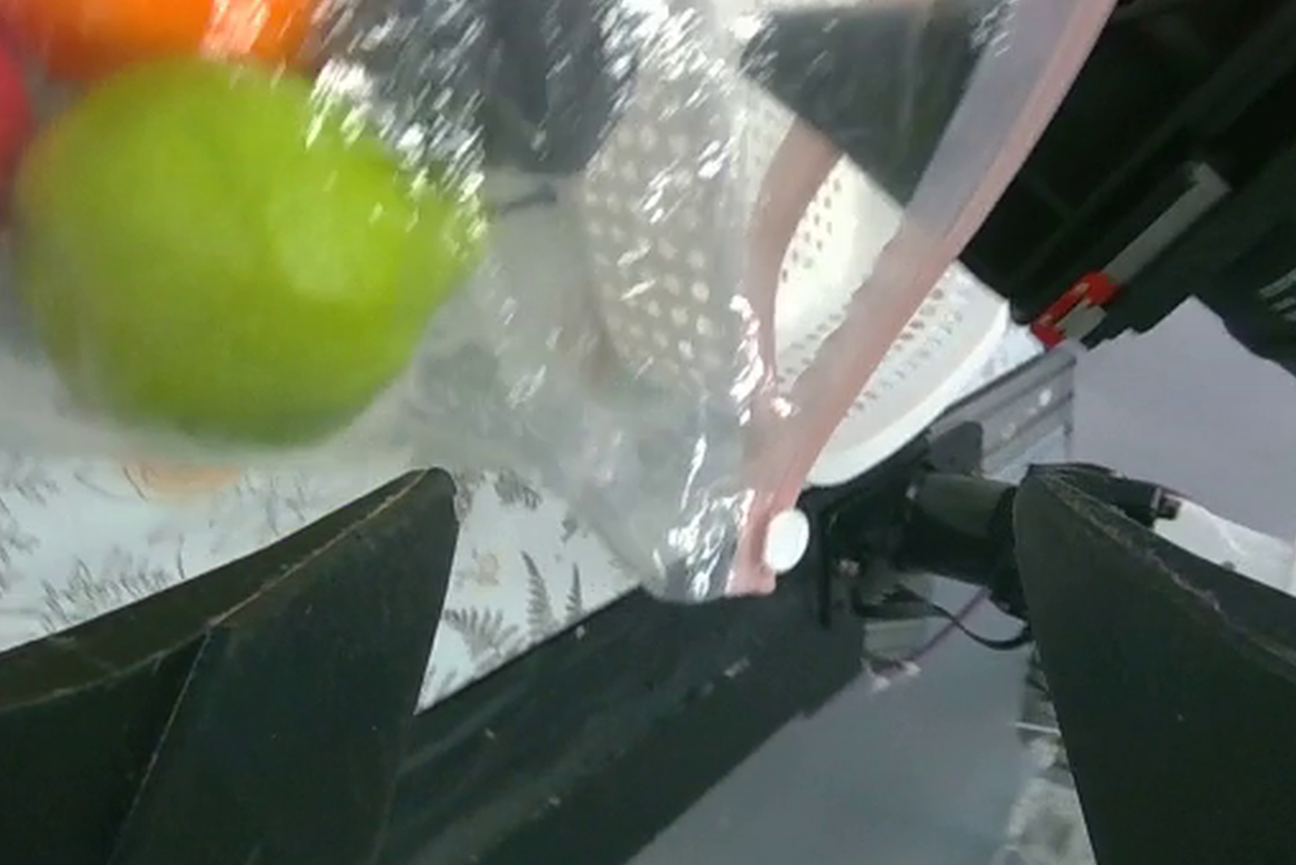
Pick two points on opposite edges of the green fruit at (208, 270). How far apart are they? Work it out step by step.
True span ≈ 6.0 cm
Endpoints: (106, 407), (330, 109)
Apparent span = √((330 − 106)² + (407 − 109)²) = 373 px
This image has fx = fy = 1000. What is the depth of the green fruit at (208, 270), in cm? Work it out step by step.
Depth = focal length × true span / apparent span = 1000 × 6.0 / 373 = 16.1 cm
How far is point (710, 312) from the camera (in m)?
0.212
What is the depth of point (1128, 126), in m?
0.204
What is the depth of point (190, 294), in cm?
14.9
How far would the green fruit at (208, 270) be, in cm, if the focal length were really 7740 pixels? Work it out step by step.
Depth = focal length × true span / apparent span = 7740 × 6.0 / 373 = 124.5 cm
